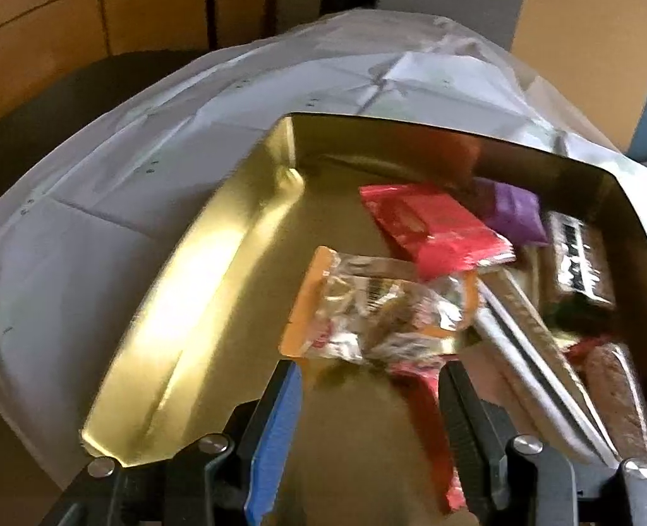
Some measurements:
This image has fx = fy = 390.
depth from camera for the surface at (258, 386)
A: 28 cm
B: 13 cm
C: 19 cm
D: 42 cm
C: 19 cm

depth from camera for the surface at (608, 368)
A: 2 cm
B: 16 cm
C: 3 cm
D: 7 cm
B: 16 cm

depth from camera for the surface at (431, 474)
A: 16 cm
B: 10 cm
A: 16 cm

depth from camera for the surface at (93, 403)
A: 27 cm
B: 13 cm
B: 13 cm

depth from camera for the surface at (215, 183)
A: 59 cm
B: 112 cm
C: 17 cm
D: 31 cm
D: 31 cm

